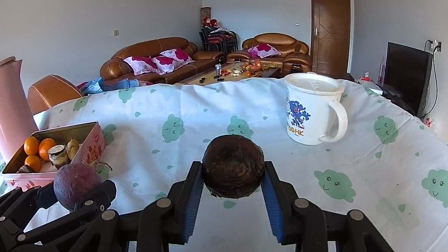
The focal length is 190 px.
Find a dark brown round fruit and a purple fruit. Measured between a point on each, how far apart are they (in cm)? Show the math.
Dark brown round fruit: at (232, 160), depth ≈ 10.9 cm
Purple fruit: at (76, 181), depth ≈ 10.7 cm
Gap in the image plane ≈ 12.5 cm
Depth gap = 10.9 − 10.7 = 0.2 cm
Total distance = √(gap in the image plane² + depth gap²) = √(12.5² + 0.2²) = 12.5 cm
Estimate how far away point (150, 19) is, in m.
2.89
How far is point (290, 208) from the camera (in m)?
0.07
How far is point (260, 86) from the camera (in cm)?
38.6
